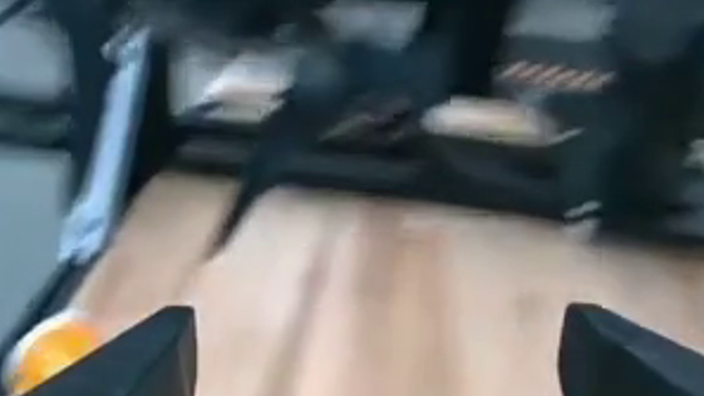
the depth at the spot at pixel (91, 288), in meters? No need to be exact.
0.46
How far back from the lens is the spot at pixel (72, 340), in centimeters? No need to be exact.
36
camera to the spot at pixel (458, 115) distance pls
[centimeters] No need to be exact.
68
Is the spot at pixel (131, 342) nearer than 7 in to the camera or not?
yes
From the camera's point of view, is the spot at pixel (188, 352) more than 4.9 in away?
no
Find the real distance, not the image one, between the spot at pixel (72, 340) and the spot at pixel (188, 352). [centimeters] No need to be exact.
29
